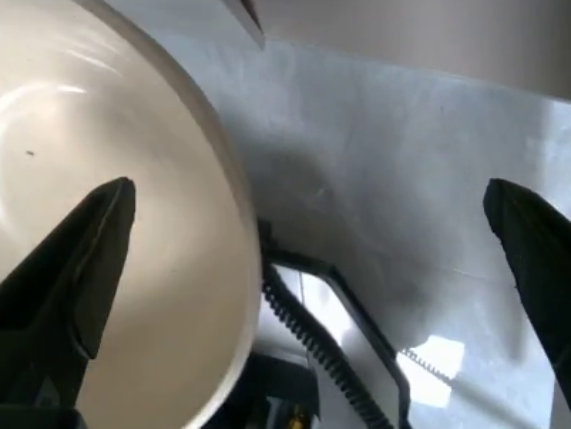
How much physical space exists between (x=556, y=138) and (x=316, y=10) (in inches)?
13.73

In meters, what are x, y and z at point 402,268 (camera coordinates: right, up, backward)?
(0.164, -0.076, -0.660)

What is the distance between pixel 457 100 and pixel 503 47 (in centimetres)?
13.5

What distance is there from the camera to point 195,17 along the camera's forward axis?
0.428 meters

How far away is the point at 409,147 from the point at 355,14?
20.5 cm

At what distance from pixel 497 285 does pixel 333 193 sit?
0.255 m

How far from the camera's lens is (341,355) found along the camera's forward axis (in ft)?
1.494

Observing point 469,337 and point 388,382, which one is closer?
point 388,382

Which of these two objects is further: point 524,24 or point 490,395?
point 490,395

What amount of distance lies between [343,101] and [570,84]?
0.266 metres

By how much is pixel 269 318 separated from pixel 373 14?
33.2 centimetres

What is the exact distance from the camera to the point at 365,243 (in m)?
0.662

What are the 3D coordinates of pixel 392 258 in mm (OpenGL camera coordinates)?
(150, -62, -659)

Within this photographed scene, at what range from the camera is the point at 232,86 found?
2.149ft

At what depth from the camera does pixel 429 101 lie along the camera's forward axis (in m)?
0.613

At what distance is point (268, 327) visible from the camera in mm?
467

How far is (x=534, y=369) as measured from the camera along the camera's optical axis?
2.140ft

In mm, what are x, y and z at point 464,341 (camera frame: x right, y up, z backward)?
(254, -179, -665)

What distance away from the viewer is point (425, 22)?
480mm

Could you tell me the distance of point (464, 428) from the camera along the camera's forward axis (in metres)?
0.695

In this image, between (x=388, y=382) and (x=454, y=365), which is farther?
(x=454, y=365)
